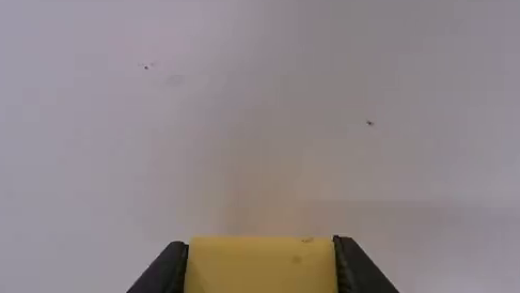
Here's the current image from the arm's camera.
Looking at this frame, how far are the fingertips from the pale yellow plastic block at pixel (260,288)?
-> 11mm
